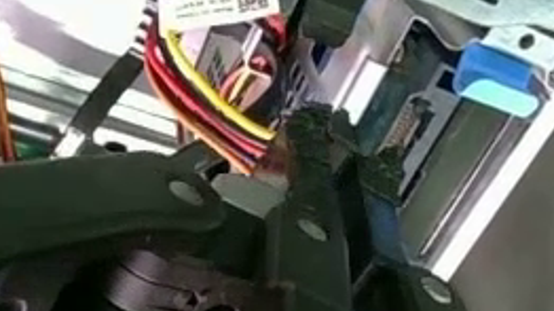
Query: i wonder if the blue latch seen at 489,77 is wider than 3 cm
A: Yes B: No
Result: B: No
